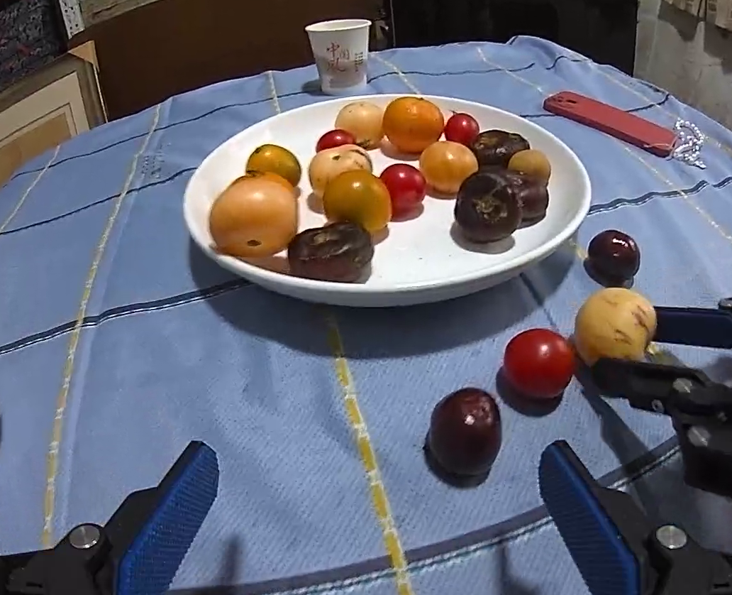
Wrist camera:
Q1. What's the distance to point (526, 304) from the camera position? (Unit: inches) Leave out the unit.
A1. 8.5

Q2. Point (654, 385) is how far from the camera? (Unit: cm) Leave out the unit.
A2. 13.5

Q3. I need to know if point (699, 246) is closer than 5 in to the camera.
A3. Nope.

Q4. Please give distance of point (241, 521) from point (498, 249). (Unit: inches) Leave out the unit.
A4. 7.3

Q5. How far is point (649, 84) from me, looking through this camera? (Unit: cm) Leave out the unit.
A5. 45.3

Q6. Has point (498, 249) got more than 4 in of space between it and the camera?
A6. Yep.

